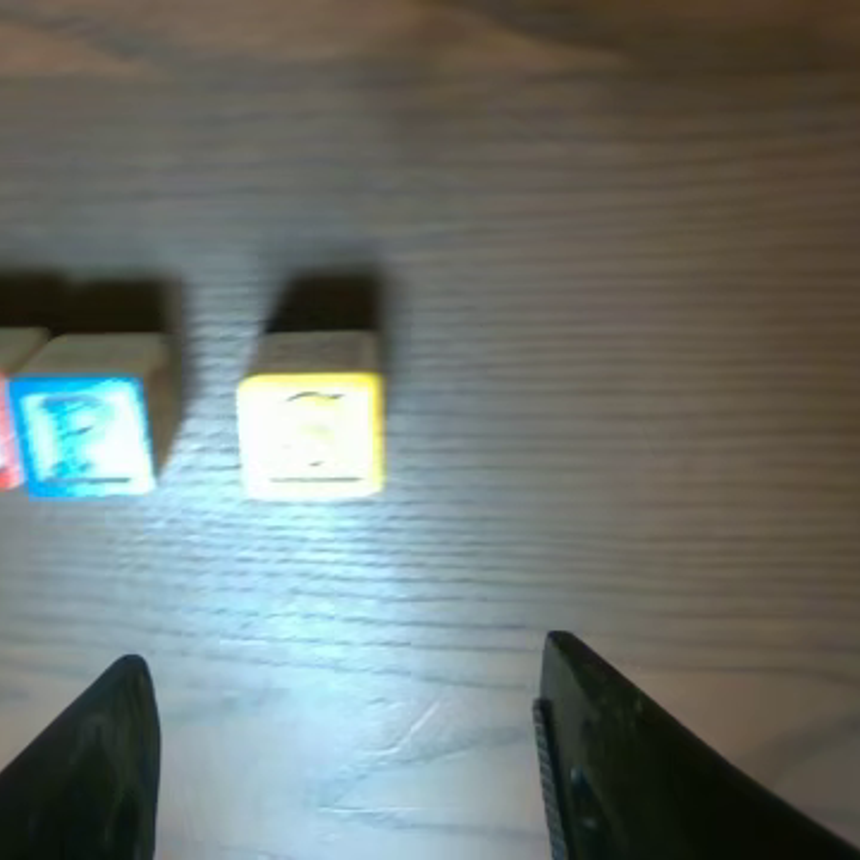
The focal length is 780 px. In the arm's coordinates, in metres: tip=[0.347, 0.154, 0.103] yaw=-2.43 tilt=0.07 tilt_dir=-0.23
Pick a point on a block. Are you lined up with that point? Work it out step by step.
Block: pixel (311, 390)
Going straight down, the gripper lands at: (344, 445)
Offset right in the picture: about -0.007 m
Offset up in the picture: about 0.013 m
Picture right, in the arm's axes = (cos(yaw), sin(yaw)) = (cos(-2.43), sin(-2.43)) = (-0.757, -0.653)
Picture up, in the arm's axes = (-sin(yaw), cos(yaw)) = (0.653, -0.757)
Move = offset right * picture right + offset up * picture up = -0.007 * (-0.757, -0.653) + 0.013 * (0.653, -0.757) = (0.014, -0.005) m
Goal = tip + move = (0.347, 0.154) + (0.014, -0.005) = (0.361, 0.149) m
Distance to move = sqrt(0.014^2 + (-0.005)^2) = 0.015 m
Lined up (within 0.02 m)? 0.015 < 0.02, so yes
